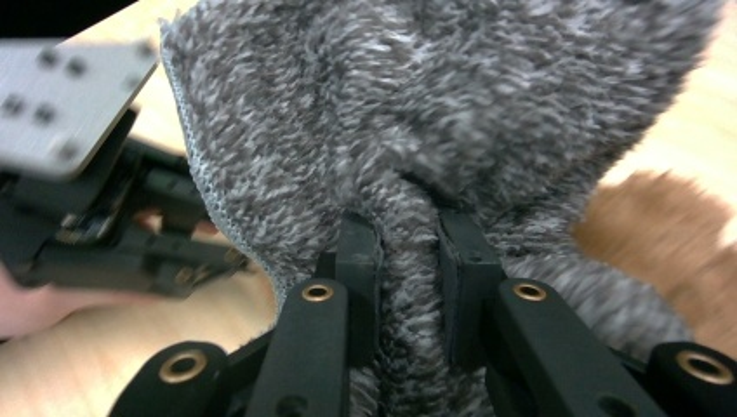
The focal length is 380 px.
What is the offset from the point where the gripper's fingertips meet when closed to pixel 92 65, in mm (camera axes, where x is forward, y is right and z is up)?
(16, -103, 56)

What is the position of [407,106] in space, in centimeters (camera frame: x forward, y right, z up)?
(9.4, 1.0, 2.5)

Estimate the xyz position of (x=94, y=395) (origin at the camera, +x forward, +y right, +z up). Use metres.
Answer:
(0.203, -0.148, -0.101)

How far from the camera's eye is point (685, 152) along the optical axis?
0.824 feet

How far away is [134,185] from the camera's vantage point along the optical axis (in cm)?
17.0

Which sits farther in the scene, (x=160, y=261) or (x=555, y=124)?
(x=160, y=261)

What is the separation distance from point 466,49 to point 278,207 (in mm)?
64

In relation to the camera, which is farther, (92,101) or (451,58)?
(92,101)

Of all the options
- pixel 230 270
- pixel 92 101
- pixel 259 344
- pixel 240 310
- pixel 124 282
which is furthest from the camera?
pixel 240 310

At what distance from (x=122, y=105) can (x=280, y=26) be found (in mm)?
70

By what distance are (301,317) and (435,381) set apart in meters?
0.04

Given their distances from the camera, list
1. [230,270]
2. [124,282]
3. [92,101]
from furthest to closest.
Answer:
[230,270], [124,282], [92,101]

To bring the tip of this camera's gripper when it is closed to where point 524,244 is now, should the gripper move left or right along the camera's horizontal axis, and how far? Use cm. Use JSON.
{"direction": "right", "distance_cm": 3.1}

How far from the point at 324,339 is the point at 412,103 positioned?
6.1 cm

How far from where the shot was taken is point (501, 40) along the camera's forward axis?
9.0 centimetres

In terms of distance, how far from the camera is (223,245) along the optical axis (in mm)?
179

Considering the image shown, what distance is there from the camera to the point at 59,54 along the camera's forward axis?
4.91 inches

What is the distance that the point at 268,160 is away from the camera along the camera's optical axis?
0.348 ft

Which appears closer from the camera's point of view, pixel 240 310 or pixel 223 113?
pixel 223 113

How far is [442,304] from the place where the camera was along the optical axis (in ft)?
0.28

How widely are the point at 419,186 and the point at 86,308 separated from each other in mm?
236

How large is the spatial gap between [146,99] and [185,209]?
0.584 feet

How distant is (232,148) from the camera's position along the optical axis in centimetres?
10.6

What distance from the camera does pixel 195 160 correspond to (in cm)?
11.0

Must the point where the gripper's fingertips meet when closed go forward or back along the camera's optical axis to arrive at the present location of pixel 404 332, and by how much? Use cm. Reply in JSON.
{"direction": "back", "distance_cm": 2.7}

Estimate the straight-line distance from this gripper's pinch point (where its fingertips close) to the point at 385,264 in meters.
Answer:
0.02

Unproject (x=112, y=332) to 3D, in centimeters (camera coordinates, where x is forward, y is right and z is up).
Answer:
(21.9, -14.9, -7.3)
